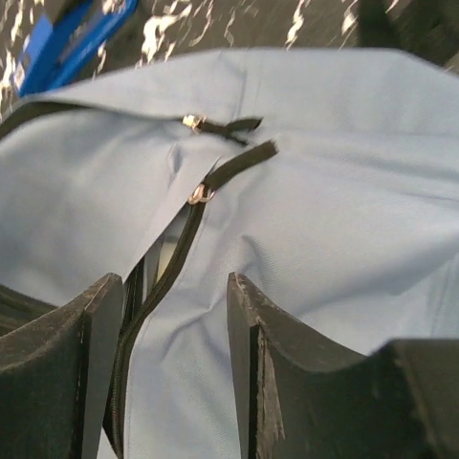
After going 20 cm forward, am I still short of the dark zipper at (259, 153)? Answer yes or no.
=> no
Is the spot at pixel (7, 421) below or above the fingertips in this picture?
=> In the picture, the spot at pixel (7, 421) is below the fingertips.
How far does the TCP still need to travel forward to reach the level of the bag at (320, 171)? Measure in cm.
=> Looks like 8.8 cm.
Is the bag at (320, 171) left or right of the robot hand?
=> My answer: right.
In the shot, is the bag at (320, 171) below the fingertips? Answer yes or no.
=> No.
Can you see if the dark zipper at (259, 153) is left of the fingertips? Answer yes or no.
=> no
